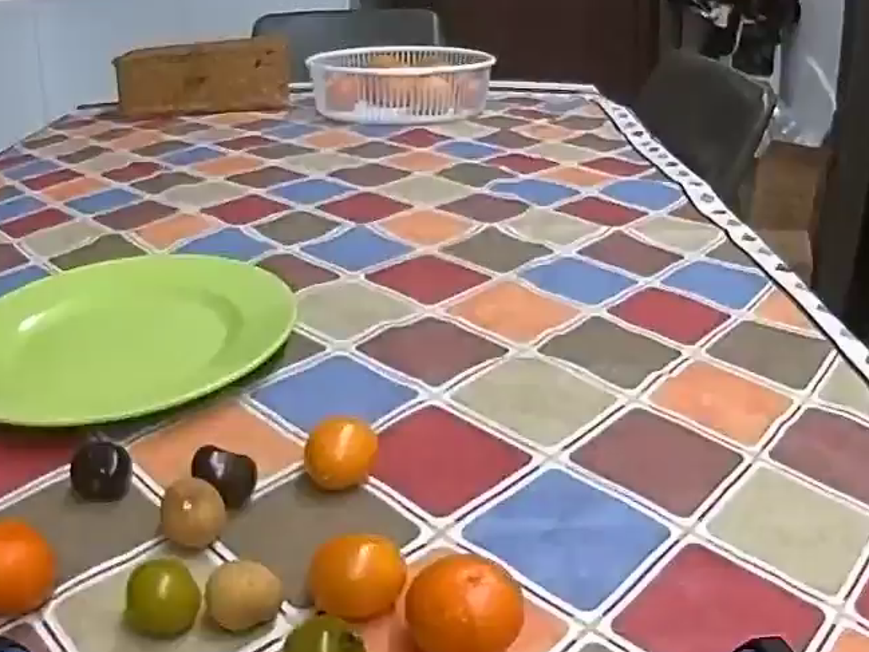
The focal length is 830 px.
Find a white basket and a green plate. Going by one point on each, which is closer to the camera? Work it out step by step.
White basket: at (364, 86), depth ≈ 100.7 cm
Green plate: at (118, 339), depth ≈ 48.9 cm
Compare the depths: 48.9 < 100.7
Answer: green plate
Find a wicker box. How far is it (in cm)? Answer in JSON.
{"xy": [208, 74], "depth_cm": 111.7}
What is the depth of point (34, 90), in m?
2.01
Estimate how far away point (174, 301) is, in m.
0.53
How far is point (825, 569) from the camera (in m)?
0.30
